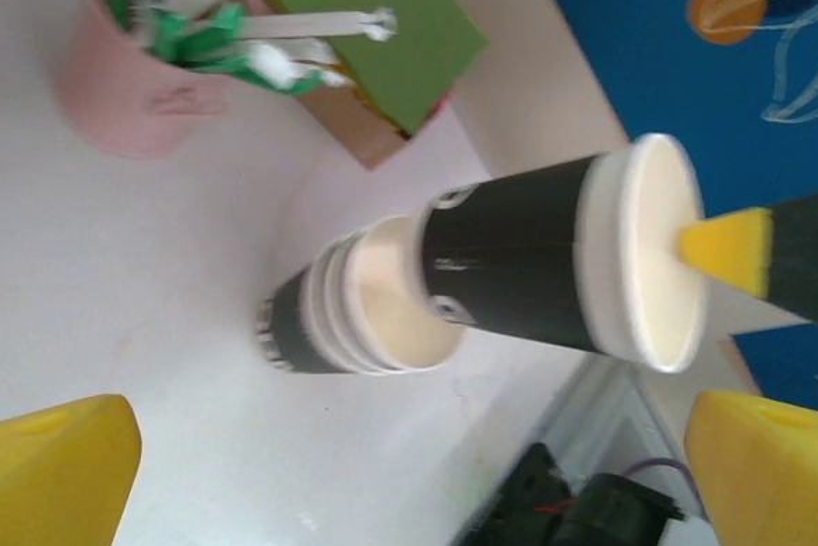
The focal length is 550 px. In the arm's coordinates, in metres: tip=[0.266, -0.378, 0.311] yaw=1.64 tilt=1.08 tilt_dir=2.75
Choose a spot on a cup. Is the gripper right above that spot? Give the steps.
Cup: pixel (557, 253)
Spot straight below the gripper: (71, 470)
Gap right in the picture ≈ 0.090 m
Gap up in the picture ≈ 0.063 m
Picture right, in the arm's axes = (cos(yaw), sin(yaw)) = (cos(1.64), sin(1.64)) = (-0.069, 0.998)
Picture up, in the arm's axes = (-sin(yaw), cos(yaw)) = (-0.998, -0.069)
Move = gap right * picture right + gap up * picture up = 0.090 * (-0.069, 0.998) + 0.063 * (-0.998, -0.069) = (-0.069, 0.085) m
Target = tip + move = (0.266, -0.378) + (-0.069, 0.085) = (0.197, -0.293) m
Length of the move = sqrt((-0.069)^2 + 0.085^2) = 0.109 m
Lined up (within 0.02 m)? 0.109 >= 0.02, so no
